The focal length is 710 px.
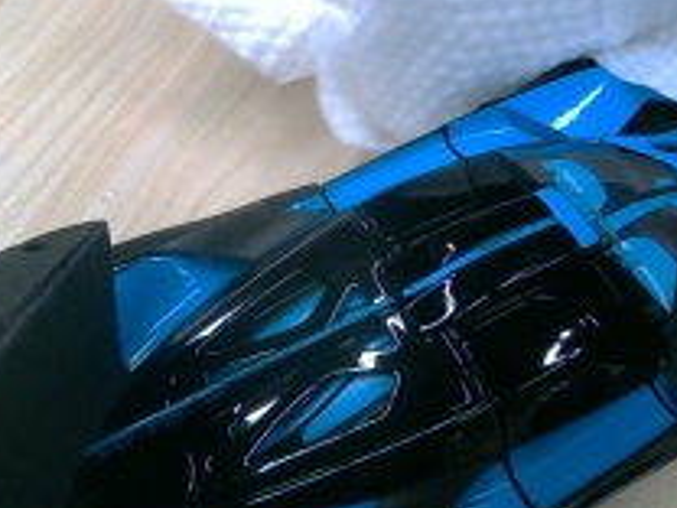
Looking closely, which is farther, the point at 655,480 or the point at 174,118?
the point at 174,118

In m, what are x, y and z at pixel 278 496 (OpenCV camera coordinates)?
(-0.007, 0.030, 0.089)

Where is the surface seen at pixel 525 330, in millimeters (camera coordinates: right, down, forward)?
(25, 10, 96)

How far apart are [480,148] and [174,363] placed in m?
0.064

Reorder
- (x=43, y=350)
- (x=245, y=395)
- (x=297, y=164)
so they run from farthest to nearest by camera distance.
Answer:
(x=297, y=164) → (x=245, y=395) → (x=43, y=350)

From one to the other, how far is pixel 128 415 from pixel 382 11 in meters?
0.079

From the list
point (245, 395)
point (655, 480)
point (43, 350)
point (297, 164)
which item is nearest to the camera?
point (43, 350)

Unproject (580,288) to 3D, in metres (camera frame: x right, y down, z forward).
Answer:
(0.034, 0.005, 0.099)

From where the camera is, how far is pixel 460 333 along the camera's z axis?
0.095m

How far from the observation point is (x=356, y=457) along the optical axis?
9.1 centimetres

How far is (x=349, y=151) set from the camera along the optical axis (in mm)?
156

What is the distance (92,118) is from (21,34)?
38 millimetres

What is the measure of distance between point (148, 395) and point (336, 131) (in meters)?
0.075

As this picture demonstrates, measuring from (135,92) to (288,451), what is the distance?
10.6 cm

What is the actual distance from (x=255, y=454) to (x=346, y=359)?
0.017 m

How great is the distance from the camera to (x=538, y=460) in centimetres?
9.5

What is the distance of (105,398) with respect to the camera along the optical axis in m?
0.082

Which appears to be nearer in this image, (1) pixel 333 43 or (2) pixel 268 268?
(2) pixel 268 268

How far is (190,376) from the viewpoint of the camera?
0.092 metres

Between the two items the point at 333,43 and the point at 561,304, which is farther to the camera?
the point at 333,43

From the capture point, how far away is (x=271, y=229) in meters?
0.110

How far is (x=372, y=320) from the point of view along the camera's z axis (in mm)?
95

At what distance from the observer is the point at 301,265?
103 millimetres
